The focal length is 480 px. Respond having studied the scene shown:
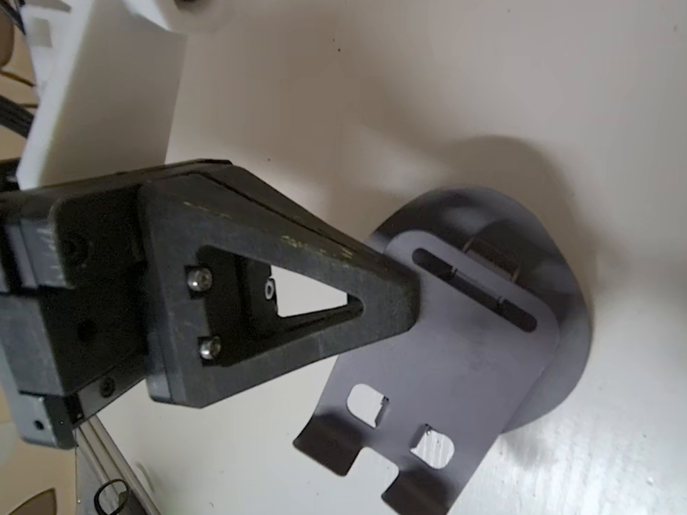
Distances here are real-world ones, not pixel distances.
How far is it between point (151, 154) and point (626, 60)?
0.158 meters

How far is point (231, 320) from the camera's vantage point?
0.575 ft

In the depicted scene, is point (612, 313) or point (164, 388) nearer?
point (612, 313)

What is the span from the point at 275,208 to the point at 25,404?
0.304 feet

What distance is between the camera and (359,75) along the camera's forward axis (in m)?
0.224

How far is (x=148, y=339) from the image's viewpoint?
171 mm

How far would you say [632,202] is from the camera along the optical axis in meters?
0.131

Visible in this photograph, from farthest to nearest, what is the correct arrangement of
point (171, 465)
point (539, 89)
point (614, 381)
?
point (171, 465) → point (539, 89) → point (614, 381)

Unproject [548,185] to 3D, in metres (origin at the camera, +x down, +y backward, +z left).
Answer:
(-0.022, -0.152, -0.068)

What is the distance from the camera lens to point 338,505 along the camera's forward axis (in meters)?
0.244

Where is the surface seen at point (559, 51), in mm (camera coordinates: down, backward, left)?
(-60, -150, -69)

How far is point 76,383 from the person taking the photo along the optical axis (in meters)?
0.152

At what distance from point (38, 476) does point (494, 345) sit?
0.742 meters

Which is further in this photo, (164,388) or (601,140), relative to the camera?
(164,388)

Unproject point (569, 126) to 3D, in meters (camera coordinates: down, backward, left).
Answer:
(-0.038, -0.147, -0.072)

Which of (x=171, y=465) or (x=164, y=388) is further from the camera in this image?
(x=171, y=465)

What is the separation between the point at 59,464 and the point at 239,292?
0.668m

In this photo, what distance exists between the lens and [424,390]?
0.524ft

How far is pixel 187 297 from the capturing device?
6.50 inches

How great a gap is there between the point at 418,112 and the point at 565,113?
0.063m

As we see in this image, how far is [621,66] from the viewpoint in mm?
135

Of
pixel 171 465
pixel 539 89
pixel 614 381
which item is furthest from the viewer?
pixel 171 465
